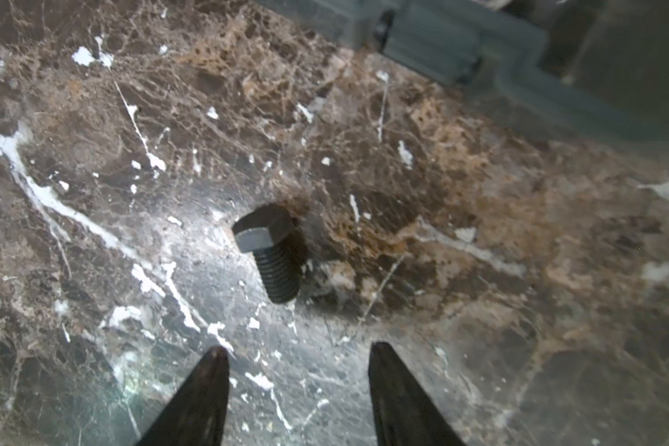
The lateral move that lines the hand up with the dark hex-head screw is 1 cm to the left.
